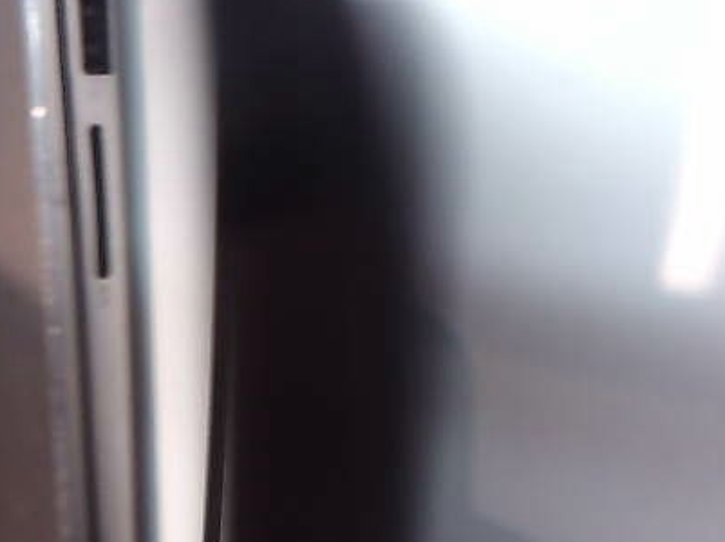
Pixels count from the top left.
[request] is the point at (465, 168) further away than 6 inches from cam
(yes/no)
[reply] no
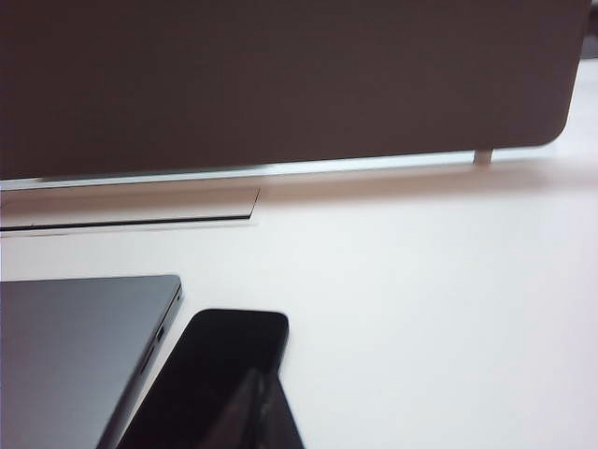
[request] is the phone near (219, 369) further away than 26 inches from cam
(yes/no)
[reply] no
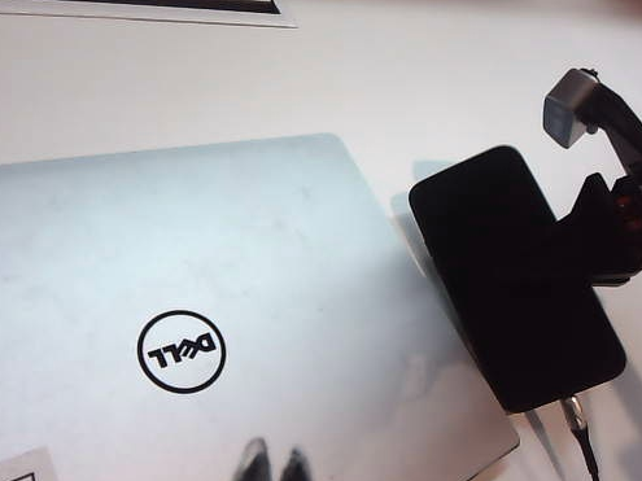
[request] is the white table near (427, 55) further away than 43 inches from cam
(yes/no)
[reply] no
